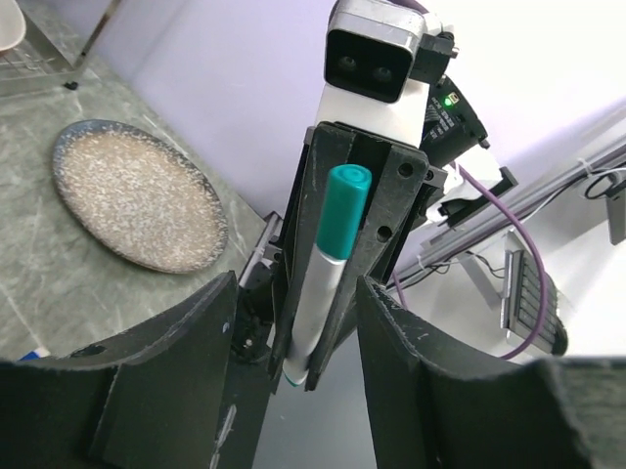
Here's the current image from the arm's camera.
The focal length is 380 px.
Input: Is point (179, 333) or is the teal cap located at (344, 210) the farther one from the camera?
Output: Between point (179, 333) and the teal cap located at (344, 210), the one lying at greater depth is the teal cap located at (344, 210).
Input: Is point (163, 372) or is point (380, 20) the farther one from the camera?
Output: Between point (163, 372) and point (380, 20), the one lying at greater depth is point (380, 20).
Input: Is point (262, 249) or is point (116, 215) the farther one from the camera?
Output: Between point (262, 249) and point (116, 215), the one lying at greater depth is point (262, 249).
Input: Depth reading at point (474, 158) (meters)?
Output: From the lens, point (474, 158) is about 0.461 m away.
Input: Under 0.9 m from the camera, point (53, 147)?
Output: yes
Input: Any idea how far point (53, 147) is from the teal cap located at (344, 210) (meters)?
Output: The Euclidean distance from point (53, 147) to the teal cap located at (344, 210) measures 0.524 m.
